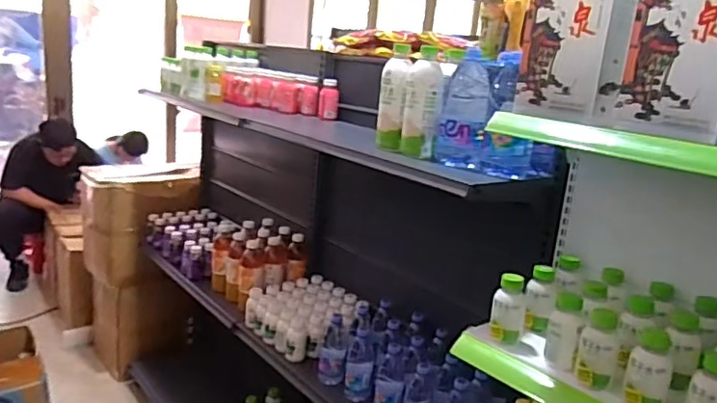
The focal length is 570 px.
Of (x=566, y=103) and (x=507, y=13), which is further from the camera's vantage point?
(x=507, y=13)

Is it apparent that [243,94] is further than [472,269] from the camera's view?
Yes

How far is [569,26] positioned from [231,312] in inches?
61.98

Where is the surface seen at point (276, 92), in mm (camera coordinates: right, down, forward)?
(-298, -395, 2073)

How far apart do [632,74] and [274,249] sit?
143.9 centimetres

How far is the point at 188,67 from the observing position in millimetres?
2130

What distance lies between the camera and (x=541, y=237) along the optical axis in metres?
1.34

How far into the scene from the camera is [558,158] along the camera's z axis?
4.208ft

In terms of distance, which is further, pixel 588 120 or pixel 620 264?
pixel 620 264

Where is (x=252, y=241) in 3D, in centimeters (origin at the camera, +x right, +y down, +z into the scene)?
(-38.0, 14.3, 204.7)

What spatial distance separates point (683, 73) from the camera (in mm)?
794

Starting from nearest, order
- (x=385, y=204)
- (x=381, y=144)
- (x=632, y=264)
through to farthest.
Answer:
(x=632, y=264) < (x=381, y=144) < (x=385, y=204)

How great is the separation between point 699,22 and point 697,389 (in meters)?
0.51

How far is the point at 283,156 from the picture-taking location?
8.317 feet

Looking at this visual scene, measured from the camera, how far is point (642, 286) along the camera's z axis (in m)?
1.14

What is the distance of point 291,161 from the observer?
2.51m

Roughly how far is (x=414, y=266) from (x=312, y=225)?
1.594ft

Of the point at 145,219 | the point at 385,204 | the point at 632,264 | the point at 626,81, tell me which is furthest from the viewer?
the point at 145,219

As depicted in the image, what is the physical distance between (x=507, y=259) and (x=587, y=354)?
0.49 m

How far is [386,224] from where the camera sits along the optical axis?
185.1 centimetres

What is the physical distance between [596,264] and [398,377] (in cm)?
56.0

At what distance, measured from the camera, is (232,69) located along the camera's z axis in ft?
7.12

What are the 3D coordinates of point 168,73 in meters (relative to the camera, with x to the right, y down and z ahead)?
(-0.828, -0.555, 2.495)
